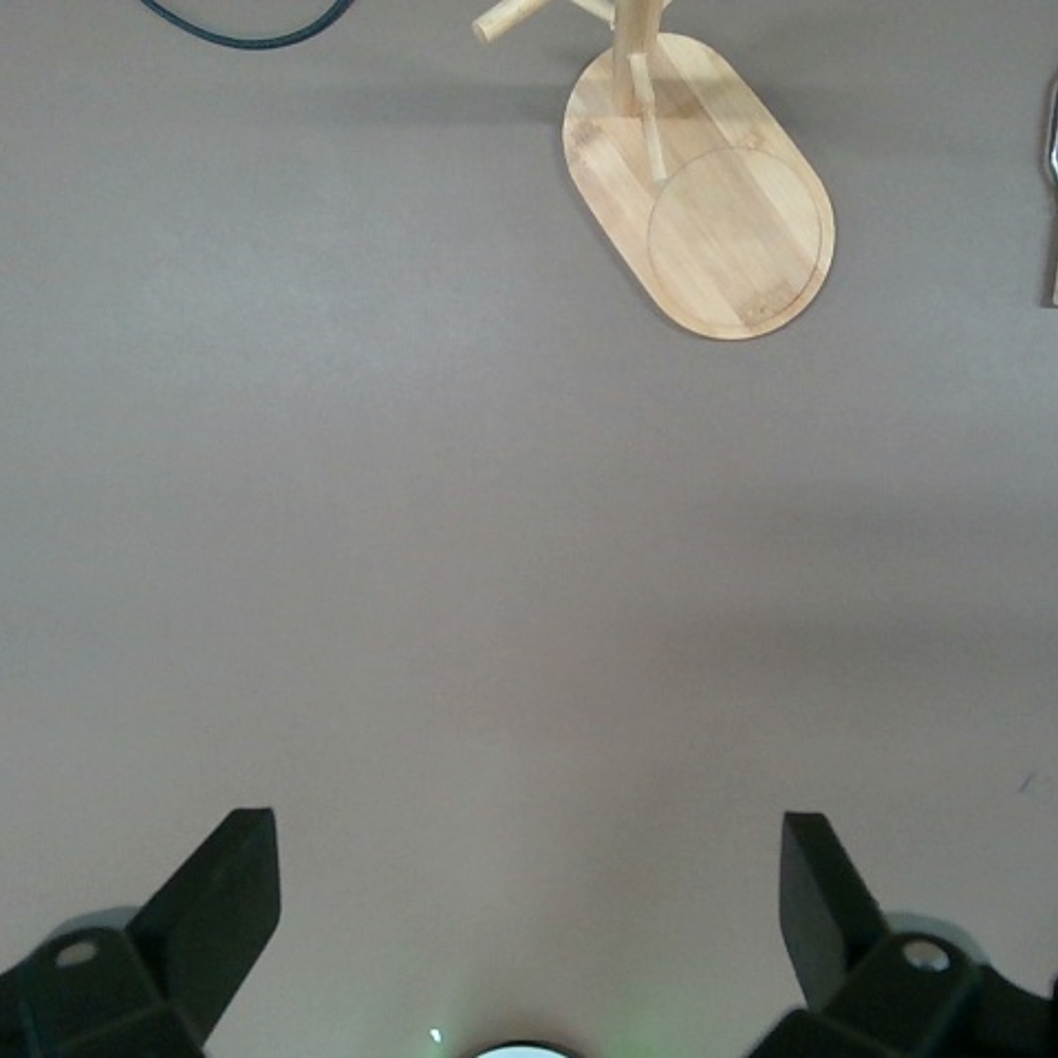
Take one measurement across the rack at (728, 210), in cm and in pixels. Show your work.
Physical size ≈ 22.0 cm
Edge pixels: (598, 55), (794, 316)
Apparent size = √((794 − 598)² + (316 − 55)²) = 326 px
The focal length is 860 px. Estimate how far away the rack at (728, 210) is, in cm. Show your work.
Distance from the camera = focal length × physical size / apparent size = 860 × 22.0 / 326 = 58.0 cm
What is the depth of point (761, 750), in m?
0.660
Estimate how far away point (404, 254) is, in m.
0.602
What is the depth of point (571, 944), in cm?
69.2
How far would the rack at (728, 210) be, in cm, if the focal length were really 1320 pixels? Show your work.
Distance from the camera = focal length × physical size / apparent size = 1320 × 22.0 / 326 = 89.1 cm
